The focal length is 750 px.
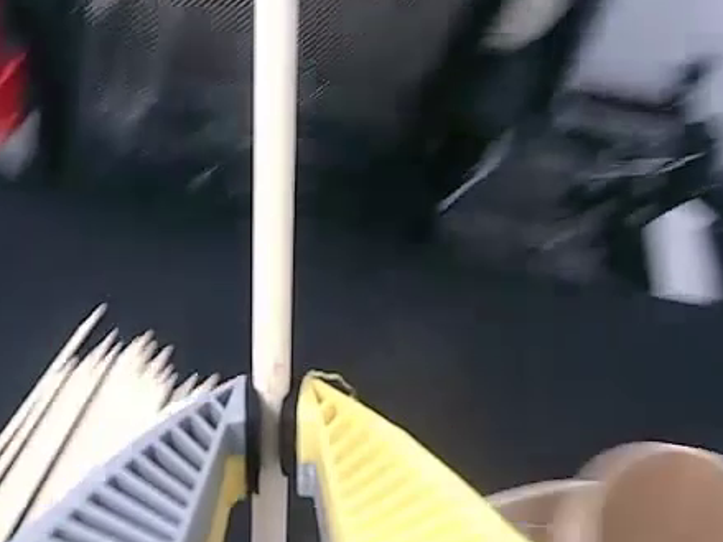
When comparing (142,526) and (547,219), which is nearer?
(142,526)

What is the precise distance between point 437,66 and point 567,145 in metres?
1.334

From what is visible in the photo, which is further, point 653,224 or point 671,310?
point 653,224

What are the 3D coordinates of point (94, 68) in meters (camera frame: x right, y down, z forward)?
(-0.221, -0.168, 0.605)

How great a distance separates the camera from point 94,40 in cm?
58.2

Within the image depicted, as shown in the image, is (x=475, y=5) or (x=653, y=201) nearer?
(x=475, y=5)

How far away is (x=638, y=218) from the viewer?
5.676 feet

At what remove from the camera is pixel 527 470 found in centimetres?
45.7

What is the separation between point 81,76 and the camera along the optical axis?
61.2 centimetres

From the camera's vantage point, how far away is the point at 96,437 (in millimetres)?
420

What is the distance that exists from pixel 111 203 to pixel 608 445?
368mm

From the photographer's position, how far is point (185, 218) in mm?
527

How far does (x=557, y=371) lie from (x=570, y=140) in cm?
145.7

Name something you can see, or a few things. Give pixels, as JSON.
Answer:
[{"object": "single held chopstick", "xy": [275, 122]}]

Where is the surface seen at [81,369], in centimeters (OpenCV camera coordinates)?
(-16.9, 6.0, 44.3)

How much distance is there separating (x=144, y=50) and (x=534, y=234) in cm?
120.6

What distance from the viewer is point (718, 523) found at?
28.1 cm

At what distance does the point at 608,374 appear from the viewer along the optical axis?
1.666 feet
